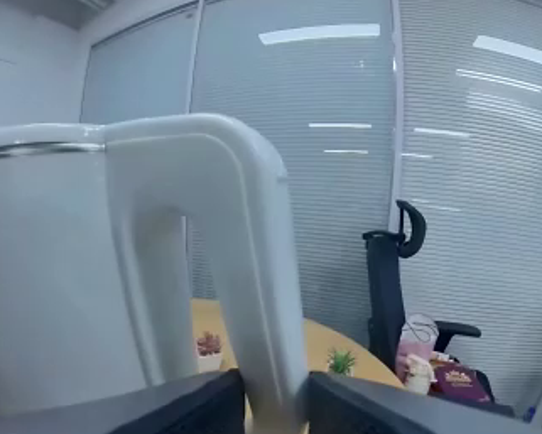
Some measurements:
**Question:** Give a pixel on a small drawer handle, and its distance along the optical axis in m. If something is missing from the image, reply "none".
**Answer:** none

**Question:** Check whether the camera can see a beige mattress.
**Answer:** no

